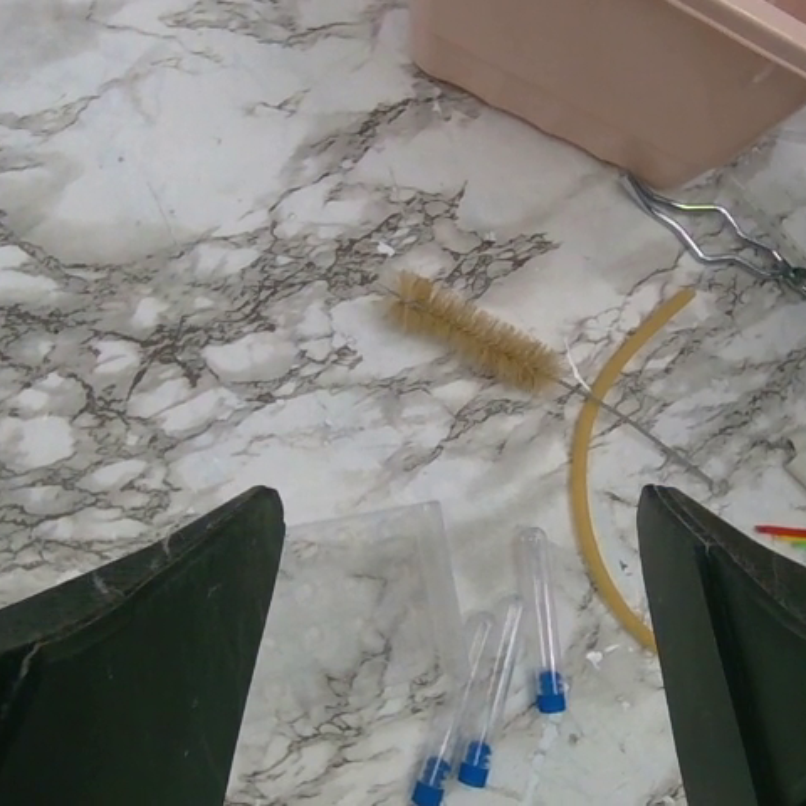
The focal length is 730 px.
Turning the photo upside down by spinning it 180 degrees, on which side would the long tan rubber tube at pixel (672, 306) appear, right or left? Left.
If you cut the photo vertically between the long tan rubber tube at pixel (672, 306) and the bristle brush at pixel (430, 311), would the bristle brush at pixel (430, 311) be on the left-hand piece? Yes.
